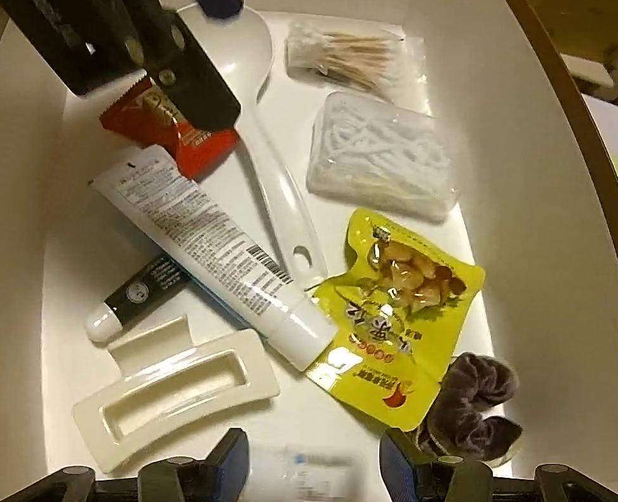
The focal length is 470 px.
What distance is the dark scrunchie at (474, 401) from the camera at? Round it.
Somewhere near 19 centimeters.

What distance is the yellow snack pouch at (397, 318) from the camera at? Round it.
Somewhere near 21 centimeters.

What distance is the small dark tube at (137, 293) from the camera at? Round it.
Somewhere near 19 centimeters.

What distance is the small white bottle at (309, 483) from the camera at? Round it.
Somewhere near 18 centimeters.

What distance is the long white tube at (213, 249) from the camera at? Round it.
Somewhere near 20 centimeters.

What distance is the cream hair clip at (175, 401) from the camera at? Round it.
Somewhere near 18 centimeters.

